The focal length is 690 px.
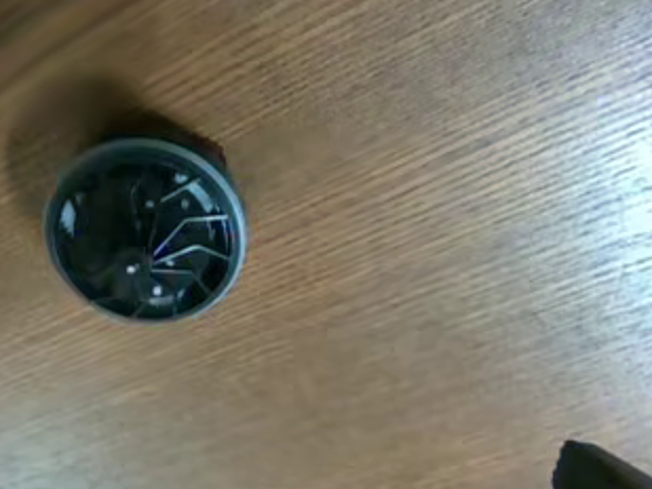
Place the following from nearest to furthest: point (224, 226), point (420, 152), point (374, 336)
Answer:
1. point (224, 226)
2. point (420, 152)
3. point (374, 336)

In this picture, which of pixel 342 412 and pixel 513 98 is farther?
pixel 342 412

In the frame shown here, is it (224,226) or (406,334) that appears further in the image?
(406,334)

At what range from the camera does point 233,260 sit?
6.87 inches

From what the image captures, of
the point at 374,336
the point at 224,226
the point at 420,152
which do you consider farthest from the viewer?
the point at 374,336

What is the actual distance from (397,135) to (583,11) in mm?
51

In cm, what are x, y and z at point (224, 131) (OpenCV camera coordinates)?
(-2.8, -3.0, 18.3)

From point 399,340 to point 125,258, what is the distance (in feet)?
0.30

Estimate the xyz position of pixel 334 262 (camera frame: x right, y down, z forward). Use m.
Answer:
(0.002, 0.005, 0.203)

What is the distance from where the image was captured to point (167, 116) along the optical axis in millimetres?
180

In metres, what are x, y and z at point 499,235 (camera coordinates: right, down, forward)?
(0.046, -0.003, 0.203)

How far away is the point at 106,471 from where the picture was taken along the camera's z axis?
0.24 metres

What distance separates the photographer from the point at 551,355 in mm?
222

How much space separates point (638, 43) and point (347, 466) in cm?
15.2

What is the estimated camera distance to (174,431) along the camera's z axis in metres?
0.23

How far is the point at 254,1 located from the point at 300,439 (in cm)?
14.1

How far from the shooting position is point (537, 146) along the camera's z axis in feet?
0.63

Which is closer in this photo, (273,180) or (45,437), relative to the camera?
(273,180)

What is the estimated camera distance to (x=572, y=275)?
8.28 inches

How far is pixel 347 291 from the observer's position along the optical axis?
0.682 feet

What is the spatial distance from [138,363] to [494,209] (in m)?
0.12

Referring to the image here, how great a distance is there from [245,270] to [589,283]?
97mm

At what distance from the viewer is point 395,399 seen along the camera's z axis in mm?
227
